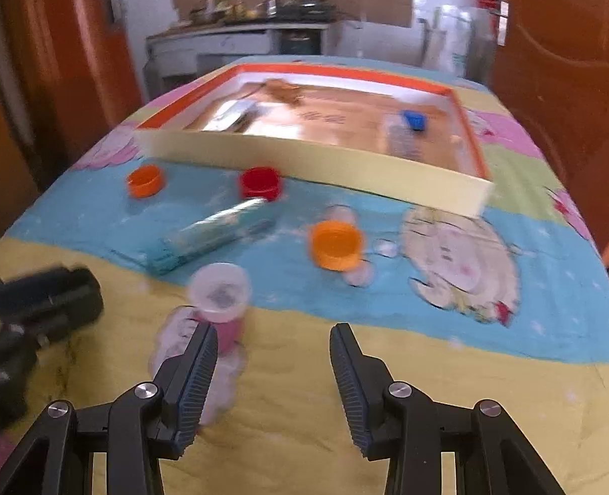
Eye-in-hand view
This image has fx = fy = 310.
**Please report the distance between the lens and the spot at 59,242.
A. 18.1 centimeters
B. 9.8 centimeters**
A

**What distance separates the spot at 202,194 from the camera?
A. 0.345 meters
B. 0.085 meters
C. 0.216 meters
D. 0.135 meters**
C

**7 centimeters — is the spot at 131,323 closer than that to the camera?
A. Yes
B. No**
B

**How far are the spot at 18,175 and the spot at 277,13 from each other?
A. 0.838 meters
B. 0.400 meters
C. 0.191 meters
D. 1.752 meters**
D

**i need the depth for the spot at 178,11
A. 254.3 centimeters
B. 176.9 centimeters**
B

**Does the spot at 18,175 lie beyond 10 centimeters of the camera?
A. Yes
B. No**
A

